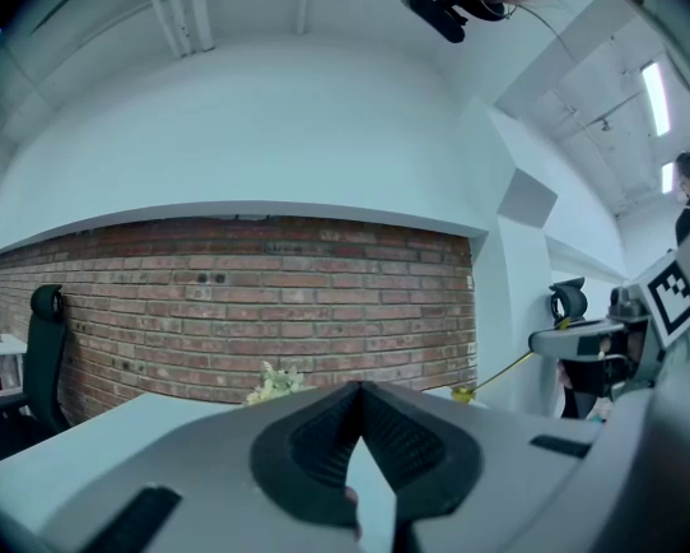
Depth-wise, of the point at column 320, row 265 and the point at column 288, row 196, the nearer is the point at column 288, row 196.
The range from the camera to the point at column 223, row 168 is 56.6 centimeters.
In this image, the depth of the point at column 511, row 345 is roughly 55.8 centimeters.
The direct distance between the point at column 273, row 187 and the point at column 288, row 196 works out to 6.2 centimeters.
